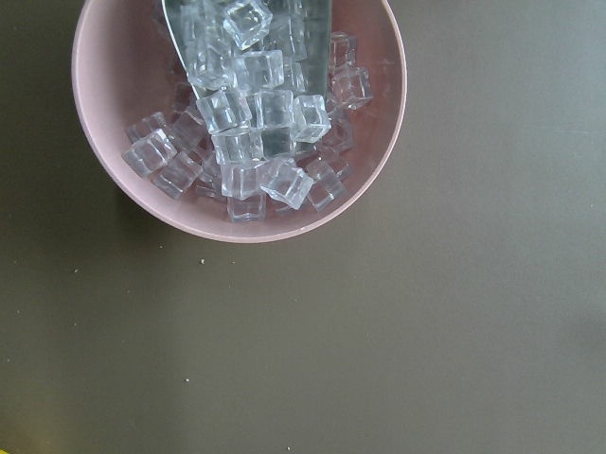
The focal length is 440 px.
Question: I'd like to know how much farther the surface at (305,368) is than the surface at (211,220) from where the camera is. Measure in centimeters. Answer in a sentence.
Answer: Relative to the surface at (211,220), the surface at (305,368) is further back by 7.9 cm.

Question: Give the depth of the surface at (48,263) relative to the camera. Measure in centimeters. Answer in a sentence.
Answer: The surface at (48,263) has a depth from the camera of 34.4 cm.

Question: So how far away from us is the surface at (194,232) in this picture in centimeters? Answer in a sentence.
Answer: In camera coordinates, the surface at (194,232) has a depth of 27.0 cm.

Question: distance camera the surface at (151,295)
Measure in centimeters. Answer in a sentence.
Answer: The surface at (151,295) has a depth from the camera of 35.6 cm.

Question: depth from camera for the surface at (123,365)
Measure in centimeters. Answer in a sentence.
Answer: Measured from the camera, the surface at (123,365) is 35.5 cm away.

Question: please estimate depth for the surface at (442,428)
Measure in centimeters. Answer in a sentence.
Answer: The surface at (442,428) lies at roughly 39.4 cm from the camera.

